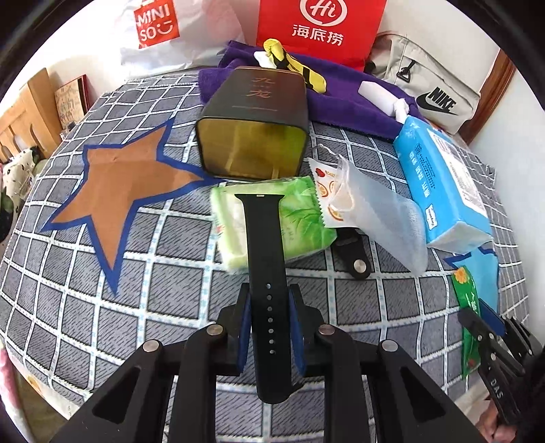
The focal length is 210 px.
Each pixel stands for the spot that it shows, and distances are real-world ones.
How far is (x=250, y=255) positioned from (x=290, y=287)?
28 millimetres

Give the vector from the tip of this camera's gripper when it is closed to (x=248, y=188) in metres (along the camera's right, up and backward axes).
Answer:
(-0.014, 0.067, -0.006)

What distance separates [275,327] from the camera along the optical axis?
100 mm

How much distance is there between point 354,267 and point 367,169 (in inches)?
4.82

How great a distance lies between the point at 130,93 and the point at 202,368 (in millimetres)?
390

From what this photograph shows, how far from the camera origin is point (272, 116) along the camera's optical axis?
4.82 inches

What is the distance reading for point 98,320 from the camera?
106mm

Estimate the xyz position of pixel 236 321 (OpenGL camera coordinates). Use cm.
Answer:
(-1.4, -3.5, -8.3)

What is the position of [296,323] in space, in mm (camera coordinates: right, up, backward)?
(12, -37, -84)

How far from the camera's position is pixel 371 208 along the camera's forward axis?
0.157 m

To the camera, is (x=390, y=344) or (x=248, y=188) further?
(x=248, y=188)

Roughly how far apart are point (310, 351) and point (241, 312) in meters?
0.036

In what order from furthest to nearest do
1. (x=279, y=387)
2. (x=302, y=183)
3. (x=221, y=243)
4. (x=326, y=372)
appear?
(x=302, y=183) > (x=221, y=243) > (x=279, y=387) > (x=326, y=372)

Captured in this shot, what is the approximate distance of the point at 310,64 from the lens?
295 millimetres

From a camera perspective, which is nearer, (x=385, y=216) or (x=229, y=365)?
(x=229, y=365)

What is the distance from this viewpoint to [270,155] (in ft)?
0.482

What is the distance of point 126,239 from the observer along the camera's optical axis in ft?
0.442

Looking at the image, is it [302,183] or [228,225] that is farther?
[302,183]

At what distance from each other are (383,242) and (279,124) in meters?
0.113

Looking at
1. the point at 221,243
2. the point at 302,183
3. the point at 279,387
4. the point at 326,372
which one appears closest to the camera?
the point at 326,372

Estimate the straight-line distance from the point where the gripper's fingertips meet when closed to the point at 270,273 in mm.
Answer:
24

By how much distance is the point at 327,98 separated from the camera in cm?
19.8

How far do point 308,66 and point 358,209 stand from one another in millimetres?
340

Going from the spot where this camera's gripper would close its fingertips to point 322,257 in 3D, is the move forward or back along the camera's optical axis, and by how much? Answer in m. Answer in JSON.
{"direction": "forward", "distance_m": 0.019}

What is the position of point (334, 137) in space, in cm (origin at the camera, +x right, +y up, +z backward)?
(7.6, 11.7, -21.7)

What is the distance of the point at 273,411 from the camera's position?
0.099 m

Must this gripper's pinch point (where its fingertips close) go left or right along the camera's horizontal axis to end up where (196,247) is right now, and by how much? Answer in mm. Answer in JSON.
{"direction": "left", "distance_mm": 50}
